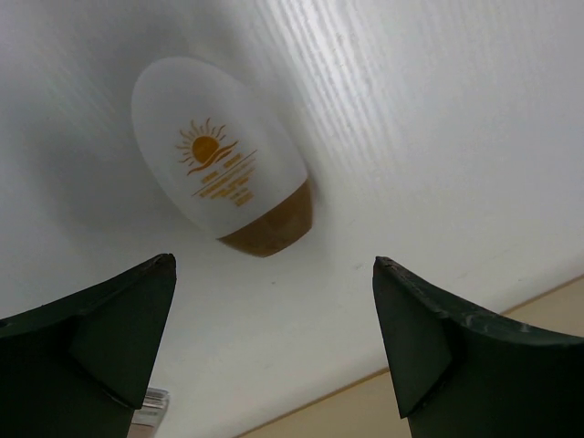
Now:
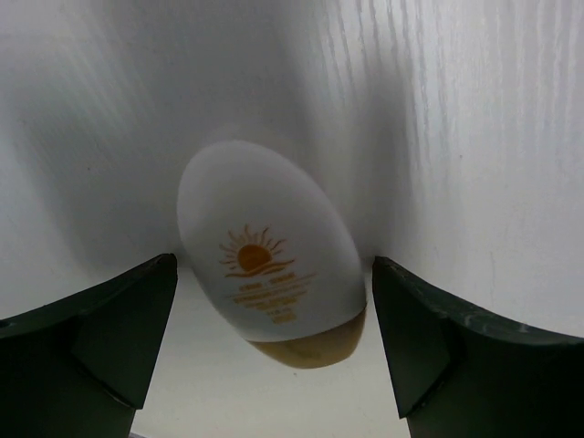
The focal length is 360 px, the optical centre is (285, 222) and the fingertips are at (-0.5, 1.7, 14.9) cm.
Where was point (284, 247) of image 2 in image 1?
[226, 132]
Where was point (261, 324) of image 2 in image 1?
[227, 213]
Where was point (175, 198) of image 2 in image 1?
[130, 119]
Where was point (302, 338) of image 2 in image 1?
[263, 216]
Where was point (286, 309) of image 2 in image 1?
[243, 190]
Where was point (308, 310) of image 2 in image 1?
[261, 185]
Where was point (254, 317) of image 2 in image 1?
[219, 207]
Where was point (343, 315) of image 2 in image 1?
[292, 181]
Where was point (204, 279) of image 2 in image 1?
[170, 185]
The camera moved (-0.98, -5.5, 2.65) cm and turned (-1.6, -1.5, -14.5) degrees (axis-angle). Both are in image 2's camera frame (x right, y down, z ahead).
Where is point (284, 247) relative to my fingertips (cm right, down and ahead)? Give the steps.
Match in image 1: (226, 132)
Lens distortion: small
Corrected for the turn = (226, 132) rotated by (1.6, 1.5, 14.5) degrees = (261, 111)
Disparity in y = 111 - 247 = -136 px
Pixels from centre = 111 - 222 = -111 px
Depth = (focal length * move down - pixels from centre * move ahead) / disparity = (360 * (-5.5) - (-111) * 2.65) / (-136) = (-1980 - (-294.15)) / (-136) = -1685.85 / (-136) = 12.4 cm
Right of the camera = (x - centre x) * depth / focal length = (284 - 285) * 12.4 / 360 = 0.0 cm
Down from the camera = (y - centre y) * depth / focal length = (247 - 222) * 12.4 / 360 = 0.9 cm
Offset = (right, down, depth) - fingertips = (0.0, 0.9, 12.4) - (-0.5, 1.7, 14.9) = (0.5, -0.8, -2.5) cm
Between the fingers? no
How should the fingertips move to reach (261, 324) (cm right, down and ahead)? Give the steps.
Match in image 1: (227, 213)
Lens distortion: small
Corrected for the turn = (227, 213) rotated by (1.6, 1.5, 14.5) degrees = (242, 190)
Disparity in y = 190 - 324 = -134 px
Pixels from centre = 190 - 222 = -32 px
Depth = (focal length * move down - pixels from centre * move ahead) / disparity = (360 * (-5.5) - (-32) * 2.65) / (-134) = (-1980 - (-84.8)) / (-134) = -1895.2 / (-134) = 14.1 cm
Right of the camera = (x - centre x) * depth / focal length = (261 - 285) * 14.1 / 360 = -0.9 cm
Down from the camera = (y - centre y) * depth / focal length = (324 - 222) * 14.1 / 360 = 4.0 cm
Offset = (right, down, depth) - fingertips = (-0.9, 4.0, 14.1) - (-0.5, 1.7, 14.9) = (-0.4, 2.3, -0.8) cm
Between the fingers? yes
